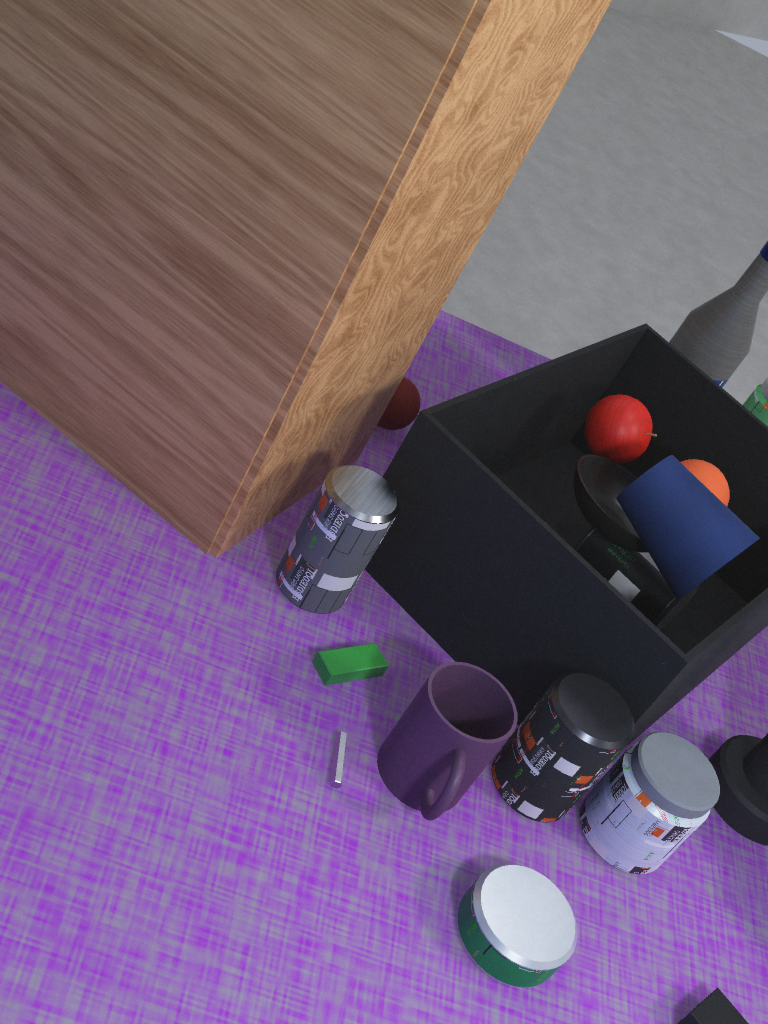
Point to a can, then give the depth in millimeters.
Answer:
[516,925], 963 millimeters

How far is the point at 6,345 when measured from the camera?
117.4 cm

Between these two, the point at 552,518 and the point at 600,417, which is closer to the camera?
the point at 600,417

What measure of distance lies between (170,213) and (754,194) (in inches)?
139.73

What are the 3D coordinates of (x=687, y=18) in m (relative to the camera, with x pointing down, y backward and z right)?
(-1.927, -5.260, 1.185)

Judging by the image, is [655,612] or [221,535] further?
[655,612]

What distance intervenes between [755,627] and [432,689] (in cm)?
41.2

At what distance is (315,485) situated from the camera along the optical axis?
4.153ft

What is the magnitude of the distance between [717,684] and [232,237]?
0.657 m

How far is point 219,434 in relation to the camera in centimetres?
108.9

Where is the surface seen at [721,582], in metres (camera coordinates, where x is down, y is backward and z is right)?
(0.076, -1.443, 0.362)

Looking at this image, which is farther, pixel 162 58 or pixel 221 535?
pixel 221 535

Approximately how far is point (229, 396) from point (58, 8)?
314 millimetres

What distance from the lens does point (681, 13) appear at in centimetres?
522.1

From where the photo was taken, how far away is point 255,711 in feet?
3.444

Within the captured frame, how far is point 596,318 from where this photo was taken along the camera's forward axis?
3174 millimetres

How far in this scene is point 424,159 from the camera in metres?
0.926

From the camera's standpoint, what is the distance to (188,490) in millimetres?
1131
